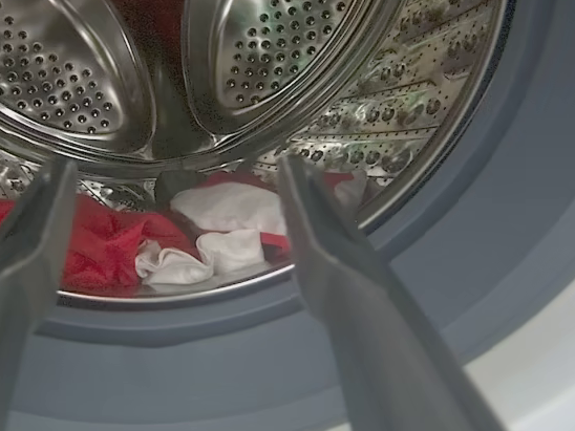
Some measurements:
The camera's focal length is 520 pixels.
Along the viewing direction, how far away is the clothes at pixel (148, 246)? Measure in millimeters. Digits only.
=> 331
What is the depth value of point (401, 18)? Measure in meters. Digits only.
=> 0.518
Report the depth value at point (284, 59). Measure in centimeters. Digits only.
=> 57.2
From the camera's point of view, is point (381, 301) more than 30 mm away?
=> yes
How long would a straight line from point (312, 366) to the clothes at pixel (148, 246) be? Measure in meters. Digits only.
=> 0.132
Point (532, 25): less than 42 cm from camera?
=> yes
